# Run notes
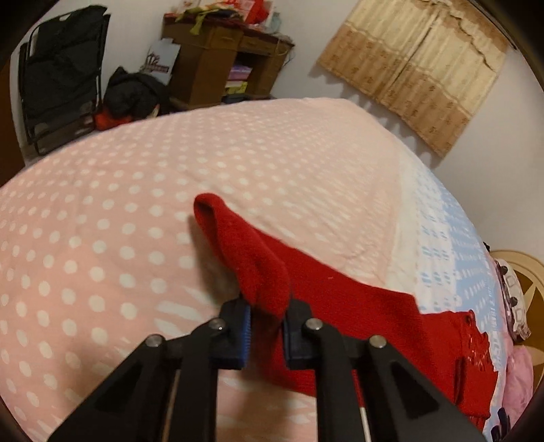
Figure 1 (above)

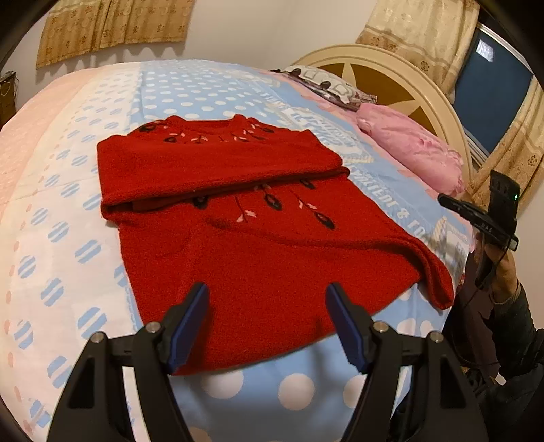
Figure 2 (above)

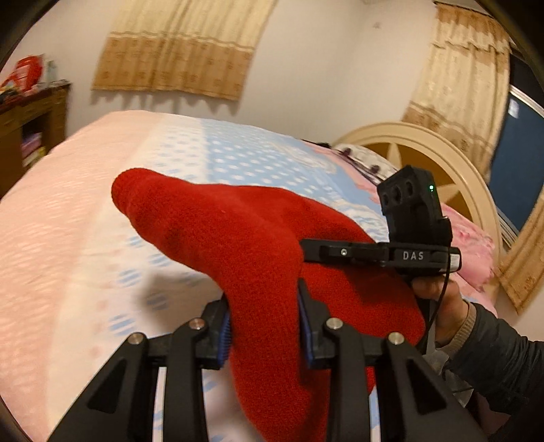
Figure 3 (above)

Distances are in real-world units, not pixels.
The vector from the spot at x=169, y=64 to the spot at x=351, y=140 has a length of 1690 millimetres.
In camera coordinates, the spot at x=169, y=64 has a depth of 1141 millimetres.
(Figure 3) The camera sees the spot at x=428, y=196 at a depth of 162 millimetres.
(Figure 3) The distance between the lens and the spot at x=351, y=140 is 1603 millimetres.
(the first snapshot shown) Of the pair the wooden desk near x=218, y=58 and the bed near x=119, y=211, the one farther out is the wooden desk.
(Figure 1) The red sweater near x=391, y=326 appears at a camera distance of 143 millimetres.
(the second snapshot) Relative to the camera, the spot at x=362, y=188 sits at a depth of 351 millimetres.
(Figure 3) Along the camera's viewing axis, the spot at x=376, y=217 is 639 millimetres out.
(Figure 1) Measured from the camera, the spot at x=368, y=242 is 210 millimetres away.
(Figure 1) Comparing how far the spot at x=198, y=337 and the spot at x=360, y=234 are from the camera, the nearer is the spot at x=198, y=337.
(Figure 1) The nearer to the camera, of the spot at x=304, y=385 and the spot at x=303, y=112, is the spot at x=304, y=385.
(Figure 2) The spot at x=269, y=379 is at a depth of 119 millimetres.
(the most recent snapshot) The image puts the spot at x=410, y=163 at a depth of 1096 millimetres.
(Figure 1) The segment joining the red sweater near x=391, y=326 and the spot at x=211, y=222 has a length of 171 millimetres.
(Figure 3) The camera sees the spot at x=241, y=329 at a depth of 90 millimetres.
